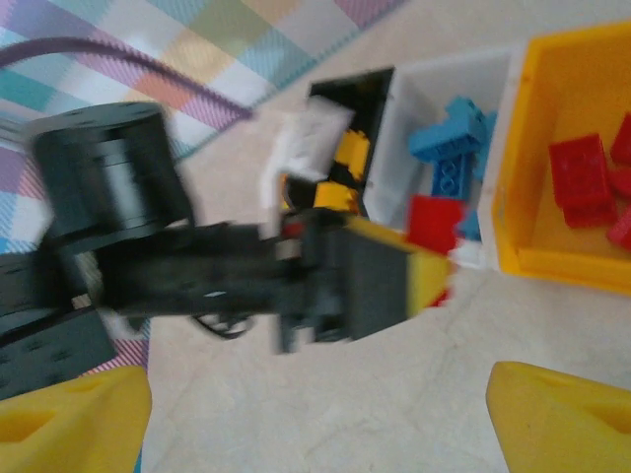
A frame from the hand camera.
A curtain drawn sideways across the camera's view hides the blue brick at (452, 172) sooner than the red lego at (621, 150). Was it drawn from the right or left?
left
Someone who gets it right says the blue brick at (452, 172) is on which side of the gripper in the camera view, right or left?
right
In the camera's view, would moving the gripper a little to the right bring it sideways nearer to the red lego at (621, 150)?
yes
